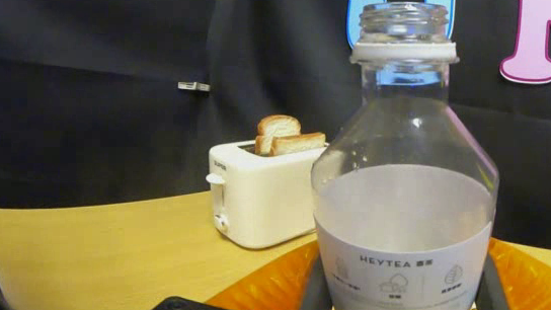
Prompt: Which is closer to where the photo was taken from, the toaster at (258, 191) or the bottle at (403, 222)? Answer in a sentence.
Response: The bottle is in front.

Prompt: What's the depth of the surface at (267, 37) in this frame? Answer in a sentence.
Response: I'd say 931 mm.

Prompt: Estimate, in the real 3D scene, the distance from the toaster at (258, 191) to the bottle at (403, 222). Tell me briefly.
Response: Roughly 383 mm.

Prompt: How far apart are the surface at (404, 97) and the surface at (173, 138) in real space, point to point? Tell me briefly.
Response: Roughly 1097 mm in a straight line.

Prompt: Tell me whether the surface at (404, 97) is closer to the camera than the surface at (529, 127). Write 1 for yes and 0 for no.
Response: 1

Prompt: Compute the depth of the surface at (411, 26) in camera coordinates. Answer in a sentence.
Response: I'd estimate 81 mm.

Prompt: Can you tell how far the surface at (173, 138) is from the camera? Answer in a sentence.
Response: I'd estimate 1113 mm.

